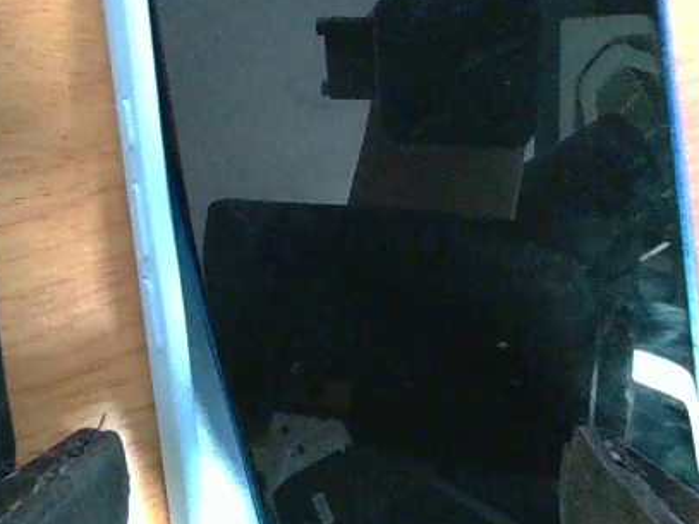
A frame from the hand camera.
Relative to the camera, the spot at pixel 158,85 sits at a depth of 97 millimeters.
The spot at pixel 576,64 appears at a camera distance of 87 millimeters.
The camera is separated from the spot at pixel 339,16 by 92 millimeters.
